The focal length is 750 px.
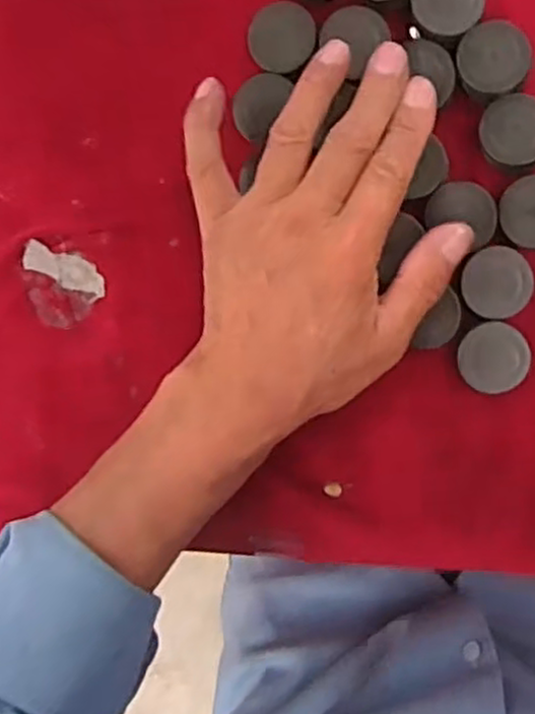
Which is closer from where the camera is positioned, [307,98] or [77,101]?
[307,98]

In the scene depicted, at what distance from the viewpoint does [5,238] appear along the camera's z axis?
42.3cm

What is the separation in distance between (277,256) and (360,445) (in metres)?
0.110

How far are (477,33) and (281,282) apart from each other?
144 mm

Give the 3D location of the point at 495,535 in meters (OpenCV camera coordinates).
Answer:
(0.113, 0.087, 0.352)

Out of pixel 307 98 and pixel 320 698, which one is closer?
pixel 307 98

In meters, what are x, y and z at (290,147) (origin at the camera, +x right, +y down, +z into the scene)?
(0.012, -0.089, 0.320)

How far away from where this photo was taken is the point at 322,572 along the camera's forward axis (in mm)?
546

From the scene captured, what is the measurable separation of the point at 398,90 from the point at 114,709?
315 millimetres

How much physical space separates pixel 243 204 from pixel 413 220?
77 mm

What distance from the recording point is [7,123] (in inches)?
16.56

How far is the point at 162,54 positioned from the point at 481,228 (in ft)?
0.612

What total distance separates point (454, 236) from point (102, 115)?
0.651 feet

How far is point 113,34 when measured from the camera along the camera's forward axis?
396mm

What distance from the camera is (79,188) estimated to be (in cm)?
40.8

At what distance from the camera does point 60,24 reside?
1.332ft

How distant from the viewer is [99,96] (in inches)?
15.76

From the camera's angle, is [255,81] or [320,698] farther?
[320,698]

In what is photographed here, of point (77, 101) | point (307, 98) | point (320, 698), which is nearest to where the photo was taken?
point (307, 98)

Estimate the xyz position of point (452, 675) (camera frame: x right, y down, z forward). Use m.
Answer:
(0.111, 0.189, 0.433)

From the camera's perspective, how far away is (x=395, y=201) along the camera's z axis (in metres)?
0.317

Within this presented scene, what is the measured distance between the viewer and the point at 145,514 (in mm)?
335

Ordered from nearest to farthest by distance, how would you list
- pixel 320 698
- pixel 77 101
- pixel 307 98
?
pixel 307 98, pixel 77 101, pixel 320 698
